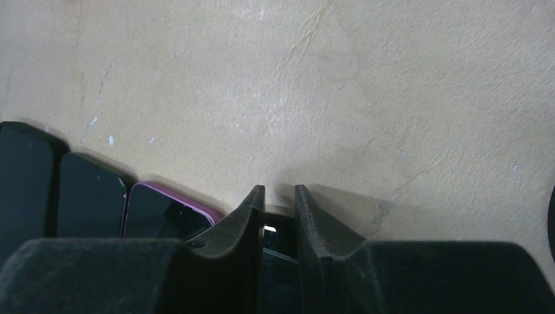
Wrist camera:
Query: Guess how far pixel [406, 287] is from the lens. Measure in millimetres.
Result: 31
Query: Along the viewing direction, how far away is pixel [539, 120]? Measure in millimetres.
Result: 116
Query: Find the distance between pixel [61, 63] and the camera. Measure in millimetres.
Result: 212
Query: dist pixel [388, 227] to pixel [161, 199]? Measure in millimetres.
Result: 133
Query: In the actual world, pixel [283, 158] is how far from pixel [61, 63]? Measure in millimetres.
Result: 191
